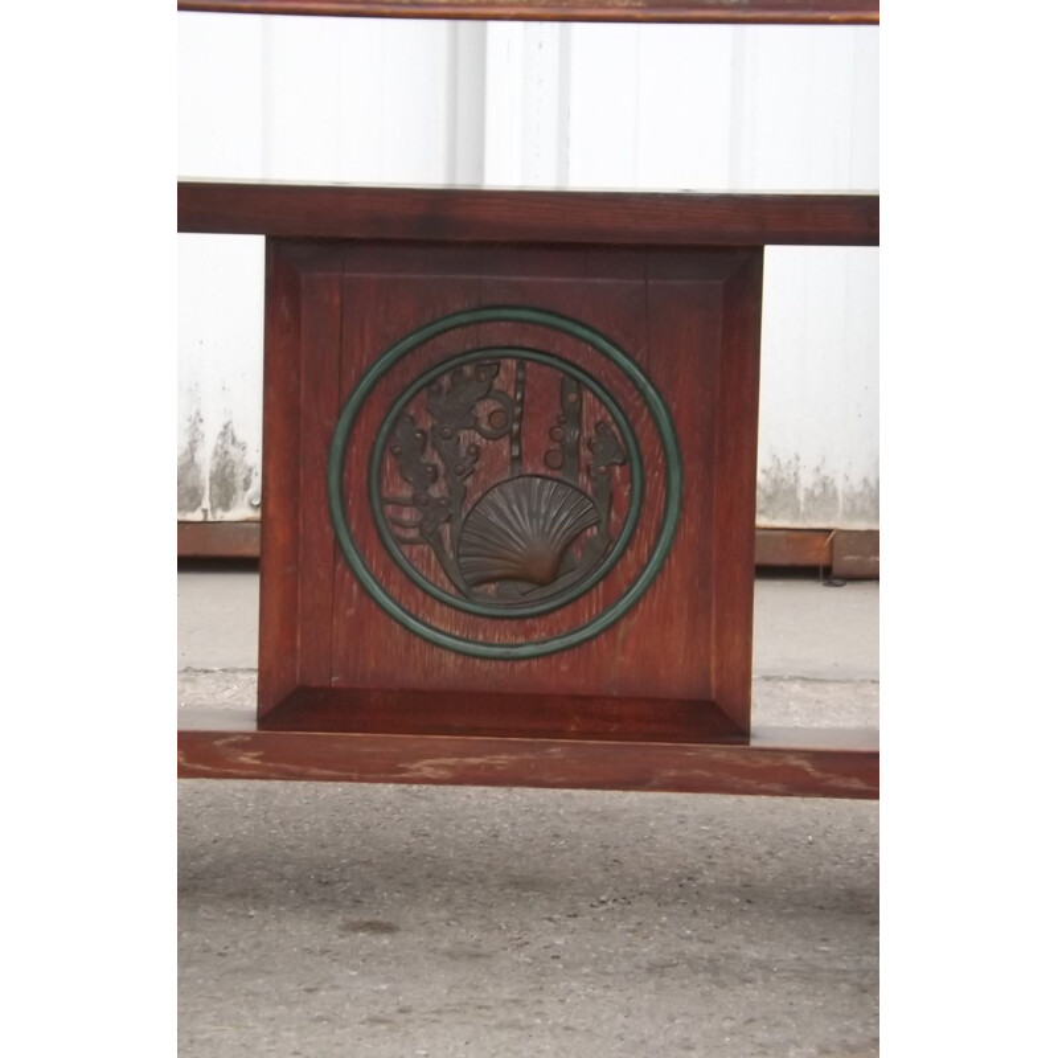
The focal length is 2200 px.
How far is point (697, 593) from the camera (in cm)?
132.9
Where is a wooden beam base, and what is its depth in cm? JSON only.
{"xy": [537, 762], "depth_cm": 125.8}
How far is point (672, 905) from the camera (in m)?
1.400
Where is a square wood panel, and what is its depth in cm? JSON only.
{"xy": [509, 489], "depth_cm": 132.9}
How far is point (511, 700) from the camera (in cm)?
132.8
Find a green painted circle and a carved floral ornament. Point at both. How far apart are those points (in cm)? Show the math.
Green painted circle: pixel (628, 591), depth: about 133.1 cm
Carved floral ornament: pixel (505, 483), depth: about 133.0 cm
Offset across the image: about 9.9 cm
Depth offset = 133.1 - 133.0 = 0.1 cm
Distance = sqrt(offset across the image^2 + depth offset^2) = sqrt(9.9^2 + 0.1^2) = 9.9 cm
